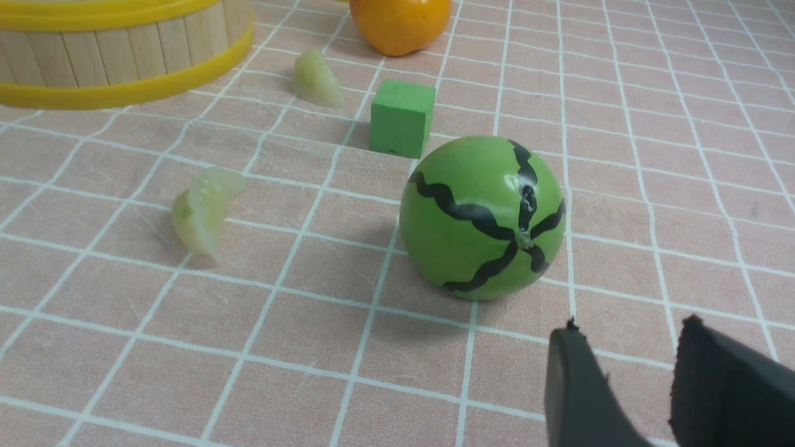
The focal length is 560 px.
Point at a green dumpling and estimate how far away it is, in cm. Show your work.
Position in the image: (202, 211)
Edge pixels: (174, 201), (226, 217)
Size in pixels = sqrt((226 - 174)^2 + (217 - 201)^2) = 54 px
Real size ≈ 2.6 cm
Distance = focal length * real size / size in pixels = 560 * 2.6 / 54 = 27.0 cm
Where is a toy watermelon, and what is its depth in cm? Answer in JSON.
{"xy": [481, 218], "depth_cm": 22.9}
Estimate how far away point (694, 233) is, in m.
0.33
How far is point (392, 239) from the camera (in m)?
0.31
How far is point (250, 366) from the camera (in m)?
0.24
